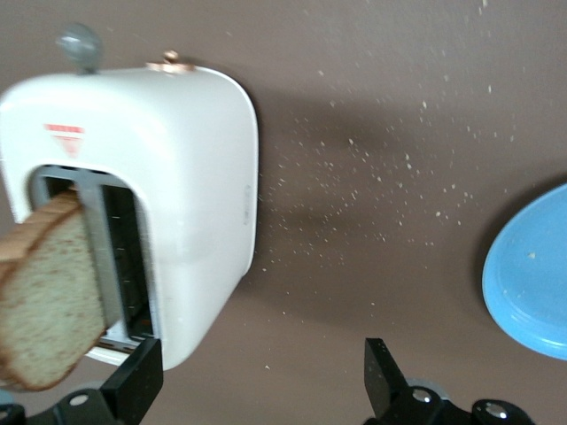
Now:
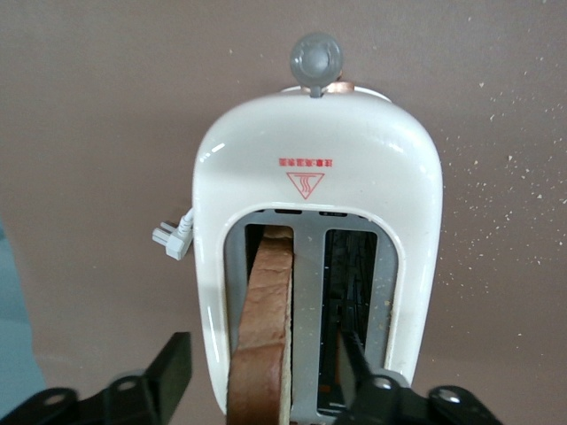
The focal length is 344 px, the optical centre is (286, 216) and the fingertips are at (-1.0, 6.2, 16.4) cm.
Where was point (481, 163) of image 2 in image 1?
[327, 145]
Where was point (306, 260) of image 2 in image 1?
[91, 209]
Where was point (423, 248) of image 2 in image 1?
[162, 203]
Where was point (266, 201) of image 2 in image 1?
[46, 158]
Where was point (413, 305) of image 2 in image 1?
[167, 251]
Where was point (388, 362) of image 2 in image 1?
[158, 297]
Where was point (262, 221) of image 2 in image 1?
[55, 175]
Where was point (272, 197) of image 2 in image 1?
[49, 155]
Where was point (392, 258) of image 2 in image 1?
[144, 210]
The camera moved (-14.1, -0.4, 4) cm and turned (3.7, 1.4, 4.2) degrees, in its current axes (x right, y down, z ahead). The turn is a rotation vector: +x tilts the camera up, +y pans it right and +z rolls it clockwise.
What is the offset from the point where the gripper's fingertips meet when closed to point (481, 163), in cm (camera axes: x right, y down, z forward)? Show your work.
Same point in image 1: (327, 145)
Lens distortion: small
Corrected for the turn = (327, 145) rotated by (-3.7, -1.4, -4.2) degrees = (314, 166)
Disparity in x = 314 - 481 = -167 px
Pixels from centre = 314 - 286 = 28 px
Depth = (focal length · move right - pixels from centre · move ahead) / disparity = (344 · (-14.1) - 28 · 4) / (-167) = (-4850.4 - 112) / (-167) = -4962.4 / (-167) = 29.7 cm
Right of the camera ≈ 17.0 cm
Down from the camera ≈ -4.6 cm
Offset = (right, down, depth) - fingertips = (17.0, -4.6, 29.7) - (-1.0, 6.2, 16.4) = (18.0, -10.8, 13.3) cm
Would the fingertips close on that exact spot? no
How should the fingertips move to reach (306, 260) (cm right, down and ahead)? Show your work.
Same point in image 1: (91, 209)
Lens distortion: small
Corrected for the turn = (91, 209) rotated by (-3.7, -1.4, -4.2) degrees = (80, 246)
Disparity in x = 80 - 306 = -226 px
Pixels from centre = 80 - 286 = -206 px
Depth = (focal length · move right - pixels from centre · move ahead) / disparity = (344 · (-14.1) - (-206) · 4) / (-226) = (-4850.4 - (-824)) / (-226) = -4026.4 / (-226) = 17.8 cm
Right of the camera = (x - centre x) · depth / focal length = (306 - 286) · 17.8 / 344 = 1.0 cm
Down from the camera = (y - centre y) · depth / focal length = (260 - 216) · 17.8 / 344 = 2.3 cm
Offset = (right, down, depth) - fingertips = (1.0, 2.3, 17.8) - (-1.0, 6.2, 16.4) = (2.0, -3.9, 1.4) cm
Would the fingertips close on that exact spot? no
